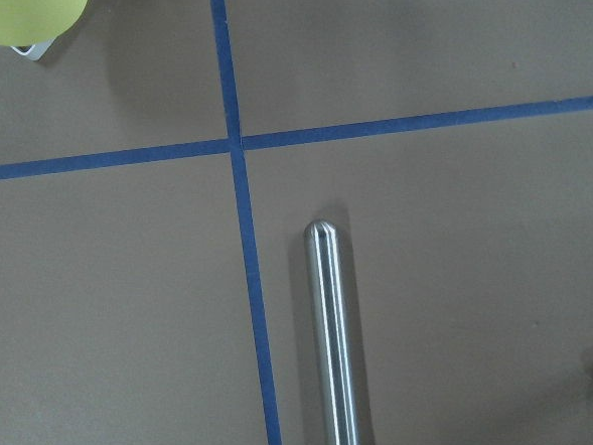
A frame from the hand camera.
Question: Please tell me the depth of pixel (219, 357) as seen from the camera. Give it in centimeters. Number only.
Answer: 33.7

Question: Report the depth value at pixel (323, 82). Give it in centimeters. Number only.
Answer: 33.0

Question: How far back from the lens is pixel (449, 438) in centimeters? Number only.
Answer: 35.4

